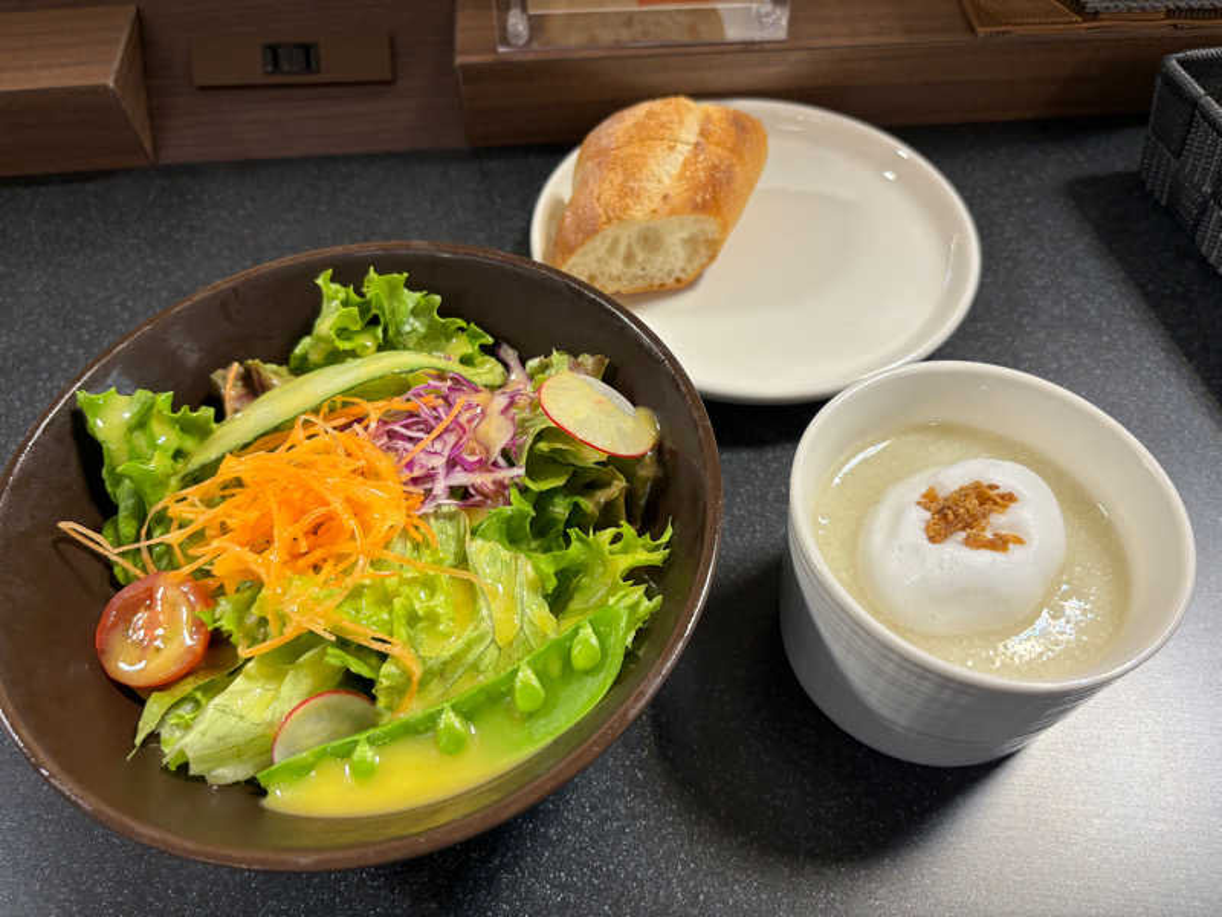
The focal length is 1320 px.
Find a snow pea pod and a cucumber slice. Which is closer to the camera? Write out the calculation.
Snow pea pod: at (459, 731), depth: about 29.8 cm
Cucumber slice: at (320, 393), depth: about 33.7 cm
Compare the depths: 29.8 < 33.7
Closer to the camera: snow pea pod
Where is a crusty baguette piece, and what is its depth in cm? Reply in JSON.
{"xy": [657, 194], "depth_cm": 42.9}
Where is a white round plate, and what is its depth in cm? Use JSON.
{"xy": [814, 265], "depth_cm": 45.9}
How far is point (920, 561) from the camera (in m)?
0.307
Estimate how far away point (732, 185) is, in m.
0.444
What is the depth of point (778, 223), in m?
0.474
